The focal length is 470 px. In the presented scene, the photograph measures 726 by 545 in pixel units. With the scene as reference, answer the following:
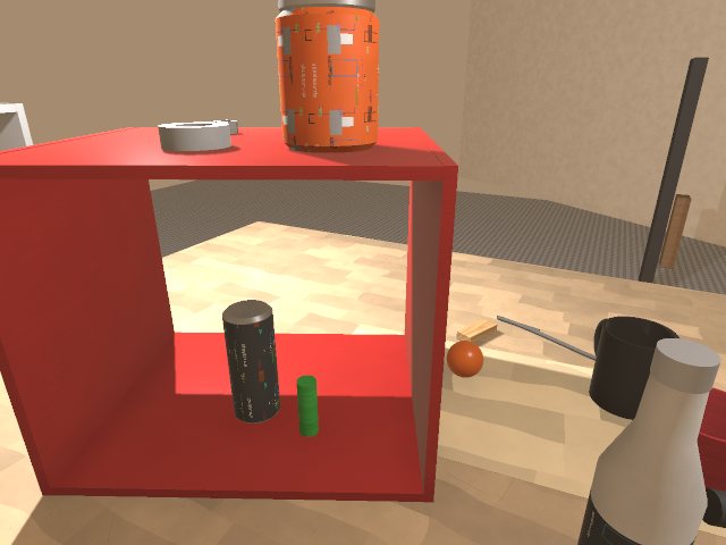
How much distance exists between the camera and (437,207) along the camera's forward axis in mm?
361

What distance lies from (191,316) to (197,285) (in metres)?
0.134

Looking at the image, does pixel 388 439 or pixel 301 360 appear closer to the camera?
pixel 388 439

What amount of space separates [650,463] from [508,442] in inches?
10.28

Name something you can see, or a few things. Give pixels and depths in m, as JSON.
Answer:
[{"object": "block", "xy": [477, 330], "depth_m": 0.724}, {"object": "bottle", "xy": [656, 457], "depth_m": 0.270}, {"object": "ball", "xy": [465, 359], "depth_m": 0.608}]

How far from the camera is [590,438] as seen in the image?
1.723 feet

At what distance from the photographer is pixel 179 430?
52.3 cm

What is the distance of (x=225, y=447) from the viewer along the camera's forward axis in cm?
49.9

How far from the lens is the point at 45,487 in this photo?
450 millimetres

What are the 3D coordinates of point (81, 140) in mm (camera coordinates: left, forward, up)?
(287, 479, 135)

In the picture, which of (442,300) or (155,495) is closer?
(442,300)

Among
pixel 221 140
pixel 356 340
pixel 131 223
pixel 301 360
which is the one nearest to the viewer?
pixel 221 140

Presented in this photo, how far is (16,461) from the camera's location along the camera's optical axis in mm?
495

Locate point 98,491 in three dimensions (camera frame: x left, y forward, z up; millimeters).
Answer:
(254, 451, -209)

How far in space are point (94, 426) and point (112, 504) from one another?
110mm

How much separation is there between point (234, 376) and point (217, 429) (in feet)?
0.222

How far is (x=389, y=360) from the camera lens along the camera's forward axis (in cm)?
65.5

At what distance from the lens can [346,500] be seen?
44.8 centimetres
